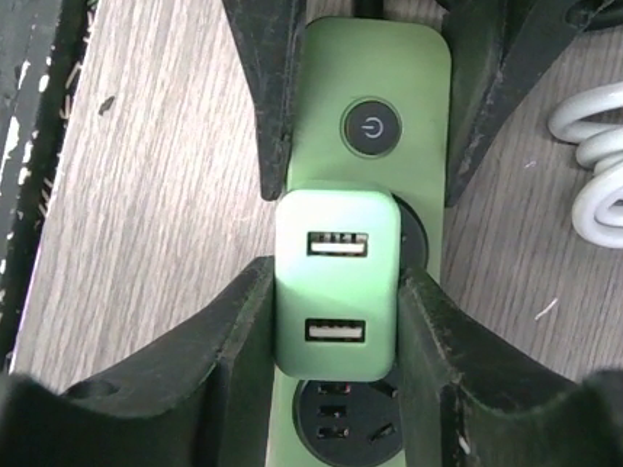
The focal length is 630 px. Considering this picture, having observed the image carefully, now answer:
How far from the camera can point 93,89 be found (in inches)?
8.71

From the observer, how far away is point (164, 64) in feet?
0.713

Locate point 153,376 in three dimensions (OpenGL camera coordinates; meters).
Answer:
(-0.020, -0.018, -0.082)

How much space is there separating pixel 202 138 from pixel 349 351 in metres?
0.114

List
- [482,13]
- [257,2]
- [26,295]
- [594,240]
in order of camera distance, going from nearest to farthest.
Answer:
[257,2], [482,13], [594,240], [26,295]

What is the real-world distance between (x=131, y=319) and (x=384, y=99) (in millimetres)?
119

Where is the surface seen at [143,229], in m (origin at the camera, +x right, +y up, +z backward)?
(-0.058, 0.002, -0.223)

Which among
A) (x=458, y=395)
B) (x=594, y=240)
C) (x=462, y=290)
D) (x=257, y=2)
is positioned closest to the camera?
(x=458, y=395)

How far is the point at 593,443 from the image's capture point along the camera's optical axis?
39mm

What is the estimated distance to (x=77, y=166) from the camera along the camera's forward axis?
0.224m

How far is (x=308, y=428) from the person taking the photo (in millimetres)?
170

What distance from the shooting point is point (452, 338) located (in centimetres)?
9.4

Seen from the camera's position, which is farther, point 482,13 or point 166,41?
point 166,41

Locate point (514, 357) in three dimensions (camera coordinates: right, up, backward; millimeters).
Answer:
(29, -17, -88)

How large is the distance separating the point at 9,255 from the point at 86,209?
0.033 m

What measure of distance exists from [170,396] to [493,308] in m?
0.157

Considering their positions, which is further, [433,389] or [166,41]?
[166,41]

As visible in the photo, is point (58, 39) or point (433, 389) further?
point (58, 39)

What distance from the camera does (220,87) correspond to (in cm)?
21.6

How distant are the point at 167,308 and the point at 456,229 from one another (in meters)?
0.103

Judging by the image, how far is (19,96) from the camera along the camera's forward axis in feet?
0.736

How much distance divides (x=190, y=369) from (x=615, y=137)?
14.0 centimetres

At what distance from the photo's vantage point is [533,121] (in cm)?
20.3
